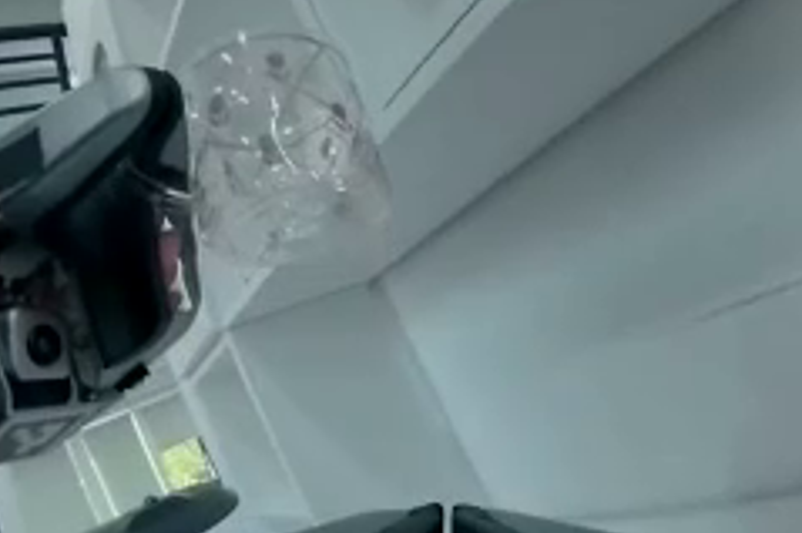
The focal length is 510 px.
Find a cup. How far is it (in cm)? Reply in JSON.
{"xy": [276, 132], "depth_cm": 20.1}
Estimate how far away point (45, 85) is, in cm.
220.6
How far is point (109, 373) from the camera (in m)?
0.20
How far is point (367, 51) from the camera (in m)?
0.33
